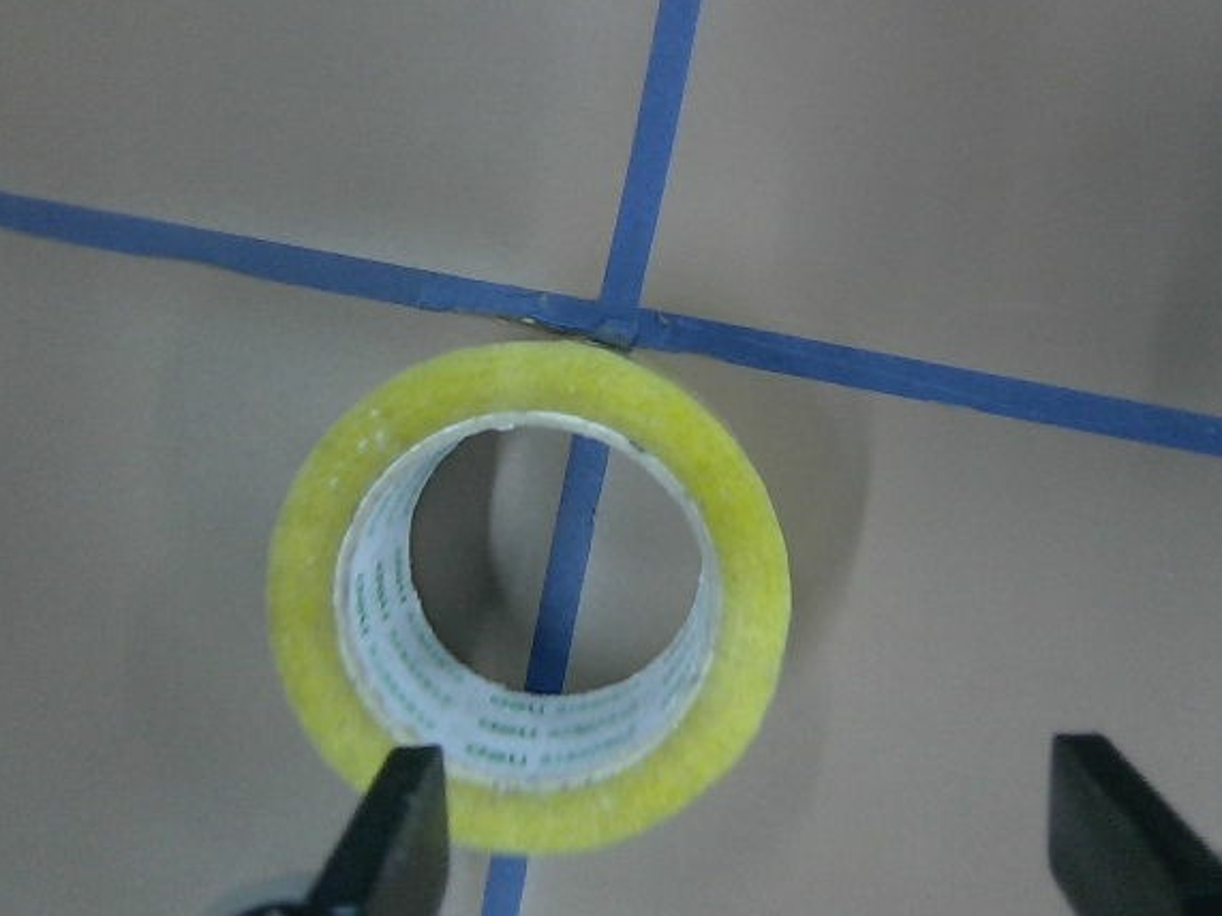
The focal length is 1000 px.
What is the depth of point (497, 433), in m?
0.263
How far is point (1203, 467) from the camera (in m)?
0.260
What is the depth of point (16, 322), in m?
0.265
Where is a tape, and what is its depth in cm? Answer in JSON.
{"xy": [581, 771], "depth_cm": 22.0}
